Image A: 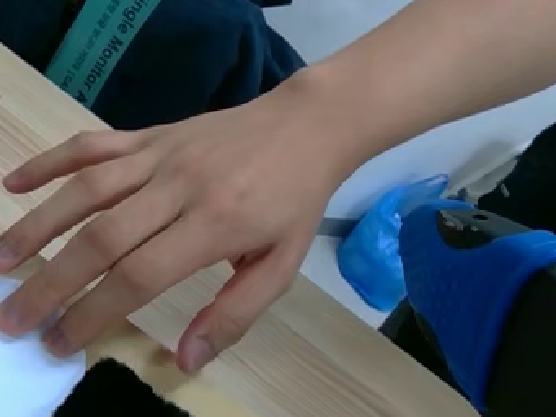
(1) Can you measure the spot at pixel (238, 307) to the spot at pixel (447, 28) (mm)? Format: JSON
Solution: {"result_mm": 176}
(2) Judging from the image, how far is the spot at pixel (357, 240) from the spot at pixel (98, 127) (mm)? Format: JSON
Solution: {"result_mm": 1457}
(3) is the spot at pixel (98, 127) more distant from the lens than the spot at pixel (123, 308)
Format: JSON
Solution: {"result": true}
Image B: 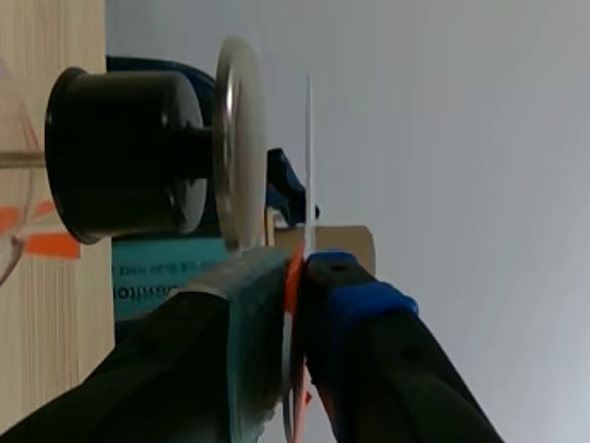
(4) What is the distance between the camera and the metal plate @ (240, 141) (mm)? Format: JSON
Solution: {"result_mm": 138}
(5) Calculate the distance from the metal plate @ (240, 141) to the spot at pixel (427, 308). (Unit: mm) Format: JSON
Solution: {"result_mm": 1134}
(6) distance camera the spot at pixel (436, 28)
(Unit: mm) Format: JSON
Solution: {"result_mm": 878}
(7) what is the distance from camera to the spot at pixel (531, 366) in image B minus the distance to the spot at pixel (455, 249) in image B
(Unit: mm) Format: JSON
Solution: {"result_mm": 197}
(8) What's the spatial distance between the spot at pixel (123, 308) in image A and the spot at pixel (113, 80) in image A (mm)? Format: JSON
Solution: {"result_mm": 375}
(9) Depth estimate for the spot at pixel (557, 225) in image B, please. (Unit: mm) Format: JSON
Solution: {"result_mm": 1084}
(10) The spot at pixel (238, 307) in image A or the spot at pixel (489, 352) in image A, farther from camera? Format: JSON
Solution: {"result": "spot at pixel (238, 307) in image A"}
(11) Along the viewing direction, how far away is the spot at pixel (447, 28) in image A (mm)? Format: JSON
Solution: {"result_mm": 330}
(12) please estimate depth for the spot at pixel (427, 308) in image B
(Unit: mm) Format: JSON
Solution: {"result_mm": 1228}
